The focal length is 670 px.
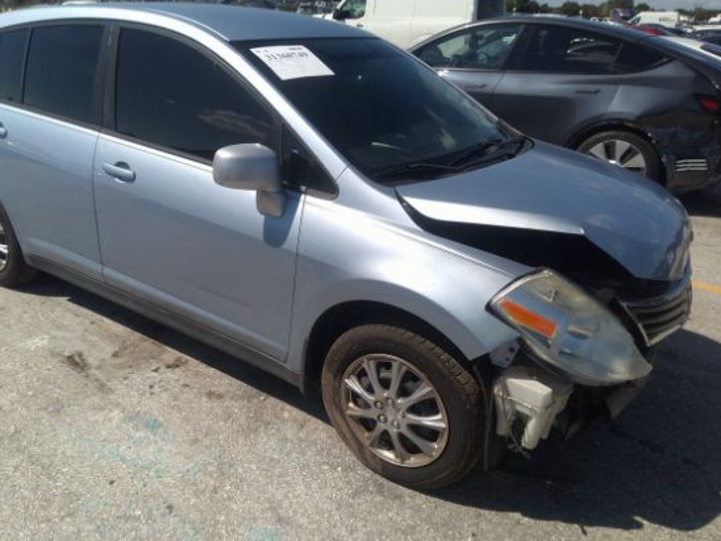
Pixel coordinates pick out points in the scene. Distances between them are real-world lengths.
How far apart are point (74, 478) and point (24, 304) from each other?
6.11ft

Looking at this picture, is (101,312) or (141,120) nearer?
(141,120)

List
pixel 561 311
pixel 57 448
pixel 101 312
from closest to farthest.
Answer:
pixel 561 311, pixel 57 448, pixel 101 312

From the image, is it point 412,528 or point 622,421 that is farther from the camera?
point 622,421

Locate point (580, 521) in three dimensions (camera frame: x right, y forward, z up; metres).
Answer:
(0.84, 2.60, -0.95)

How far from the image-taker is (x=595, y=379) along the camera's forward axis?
233 cm

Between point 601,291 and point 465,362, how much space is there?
1.84 ft

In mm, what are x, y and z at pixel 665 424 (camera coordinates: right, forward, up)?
(1427, 3221, -721)

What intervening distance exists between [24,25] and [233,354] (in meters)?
2.40

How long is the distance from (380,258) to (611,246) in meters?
0.86

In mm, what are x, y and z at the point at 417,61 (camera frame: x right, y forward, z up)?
(323, 3808, 1184)

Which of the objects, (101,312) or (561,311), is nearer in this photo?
(561,311)

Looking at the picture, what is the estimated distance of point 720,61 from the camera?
20.9 ft

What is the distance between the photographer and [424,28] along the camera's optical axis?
48.9 feet

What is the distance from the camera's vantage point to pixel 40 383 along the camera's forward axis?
3318 millimetres

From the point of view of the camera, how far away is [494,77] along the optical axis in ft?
22.9

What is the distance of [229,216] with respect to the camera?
9.37ft

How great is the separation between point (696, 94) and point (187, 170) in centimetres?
501

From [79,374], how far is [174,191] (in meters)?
1.15

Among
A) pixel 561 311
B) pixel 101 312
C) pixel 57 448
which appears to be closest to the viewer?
pixel 561 311

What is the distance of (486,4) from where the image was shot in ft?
49.4

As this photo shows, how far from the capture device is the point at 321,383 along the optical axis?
2877 mm

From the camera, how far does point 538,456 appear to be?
294 centimetres
